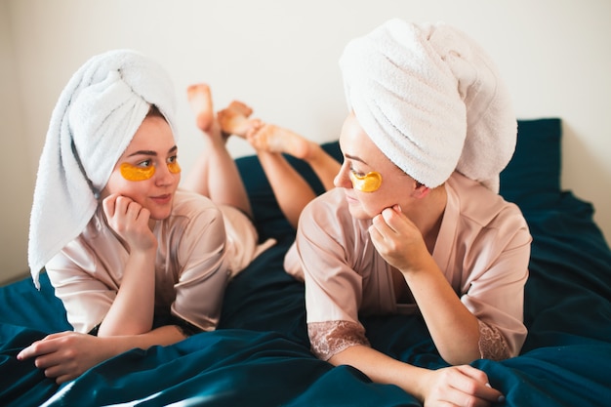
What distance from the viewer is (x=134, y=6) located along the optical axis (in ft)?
8.23

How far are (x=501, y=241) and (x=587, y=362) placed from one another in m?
0.30

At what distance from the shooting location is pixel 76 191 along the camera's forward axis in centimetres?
136

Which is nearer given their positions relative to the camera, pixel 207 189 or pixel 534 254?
pixel 534 254

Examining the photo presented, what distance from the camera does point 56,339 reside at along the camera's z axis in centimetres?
119

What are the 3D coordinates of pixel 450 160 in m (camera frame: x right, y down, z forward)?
(0.30, -0.09, 1.17)

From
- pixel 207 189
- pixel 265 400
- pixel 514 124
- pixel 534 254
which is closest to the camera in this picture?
pixel 265 400

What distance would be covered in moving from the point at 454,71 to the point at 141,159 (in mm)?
739

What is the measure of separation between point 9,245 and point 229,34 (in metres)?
1.35

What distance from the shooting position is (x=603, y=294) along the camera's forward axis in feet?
5.08

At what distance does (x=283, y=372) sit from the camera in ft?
3.60

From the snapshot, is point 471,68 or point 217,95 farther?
point 217,95

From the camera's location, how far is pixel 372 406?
993 mm

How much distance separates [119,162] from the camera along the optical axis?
1351 millimetres

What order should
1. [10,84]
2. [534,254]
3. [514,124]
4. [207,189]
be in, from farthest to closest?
[10,84] > [207,189] > [534,254] > [514,124]

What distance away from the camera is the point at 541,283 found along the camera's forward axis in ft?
5.22

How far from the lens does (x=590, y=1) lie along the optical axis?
2074 mm

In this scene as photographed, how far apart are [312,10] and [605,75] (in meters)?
1.16

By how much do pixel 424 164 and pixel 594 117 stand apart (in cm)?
139

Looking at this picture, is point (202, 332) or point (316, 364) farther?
point (202, 332)

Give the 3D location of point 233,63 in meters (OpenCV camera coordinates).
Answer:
(-0.32, -0.62, 2.54)

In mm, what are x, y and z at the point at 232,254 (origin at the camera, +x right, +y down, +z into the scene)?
(-235, 164, 1849)

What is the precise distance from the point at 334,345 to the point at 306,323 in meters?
0.20
